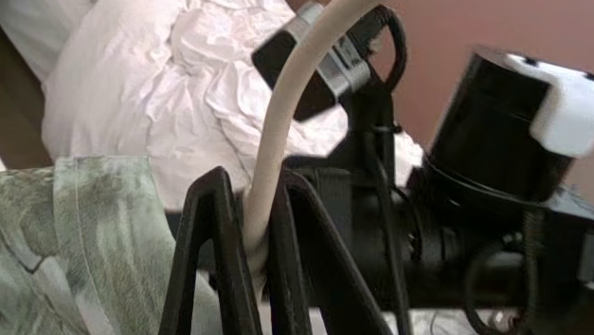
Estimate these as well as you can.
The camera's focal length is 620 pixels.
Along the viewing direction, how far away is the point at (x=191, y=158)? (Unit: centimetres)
136.7 cm

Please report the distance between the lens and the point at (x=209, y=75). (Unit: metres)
1.496 m

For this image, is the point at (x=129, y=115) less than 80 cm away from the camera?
No

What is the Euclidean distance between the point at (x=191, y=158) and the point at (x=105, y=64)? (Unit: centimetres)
31.2 cm

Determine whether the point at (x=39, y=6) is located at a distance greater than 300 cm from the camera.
No

